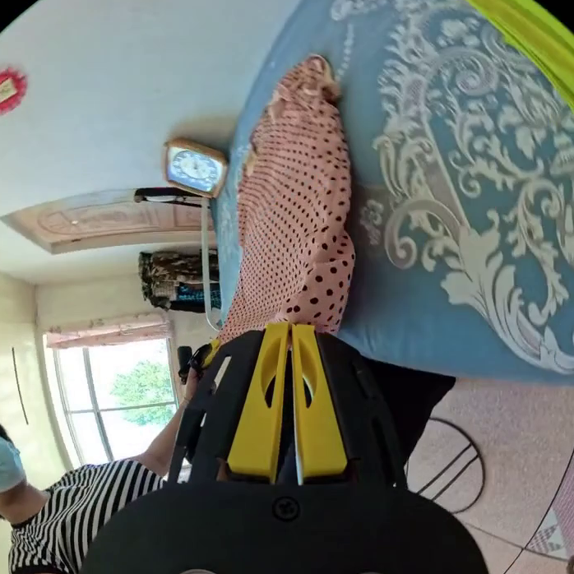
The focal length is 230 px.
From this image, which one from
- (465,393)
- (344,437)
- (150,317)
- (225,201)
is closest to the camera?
(344,437)

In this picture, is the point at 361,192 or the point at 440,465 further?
the point at 440,465

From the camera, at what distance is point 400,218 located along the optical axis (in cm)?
20.8

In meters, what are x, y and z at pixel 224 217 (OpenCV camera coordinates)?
(-0.290, -0.335, 1.068)

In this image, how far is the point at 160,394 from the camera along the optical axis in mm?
2832

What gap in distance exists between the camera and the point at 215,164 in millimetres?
1000

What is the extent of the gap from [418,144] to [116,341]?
340.4 cm

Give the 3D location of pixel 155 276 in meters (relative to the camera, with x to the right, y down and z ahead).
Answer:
(-1.330, -0.148, 2.144)

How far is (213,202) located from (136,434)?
11.578 ft

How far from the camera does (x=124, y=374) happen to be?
2685 millimetres

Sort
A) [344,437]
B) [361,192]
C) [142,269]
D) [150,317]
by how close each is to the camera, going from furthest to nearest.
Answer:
[150,317] > [142,269] > [361,192] > [344,437]

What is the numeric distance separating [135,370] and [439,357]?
11.897ft

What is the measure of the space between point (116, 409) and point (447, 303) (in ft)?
13.163

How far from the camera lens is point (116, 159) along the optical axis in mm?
912

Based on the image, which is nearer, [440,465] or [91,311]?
[440,465]

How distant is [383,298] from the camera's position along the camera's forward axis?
0.230m

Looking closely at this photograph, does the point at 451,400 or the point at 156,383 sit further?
the point at 156,383

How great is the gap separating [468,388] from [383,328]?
55.3 cm

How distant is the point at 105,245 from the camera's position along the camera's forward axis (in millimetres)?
1856

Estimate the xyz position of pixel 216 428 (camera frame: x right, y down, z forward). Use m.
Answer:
(-0.022, 0.043, 0.060)

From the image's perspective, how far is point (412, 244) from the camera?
19.6cm

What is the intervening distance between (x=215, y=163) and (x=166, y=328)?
244.0 cm

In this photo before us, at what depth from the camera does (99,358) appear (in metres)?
2.582
